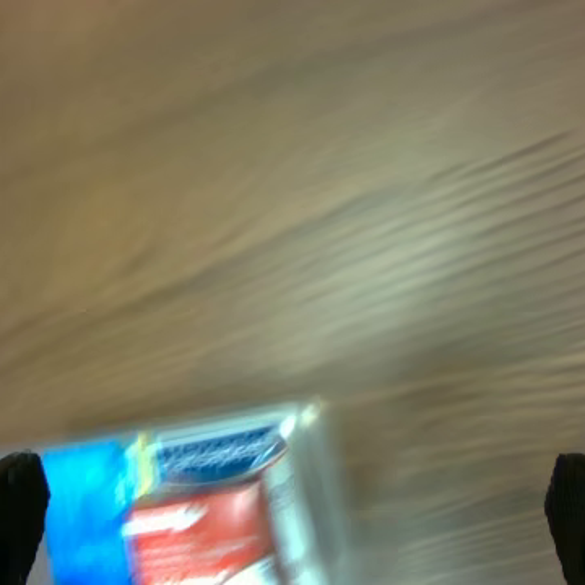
claw tip to the red box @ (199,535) distance: 18 cm.
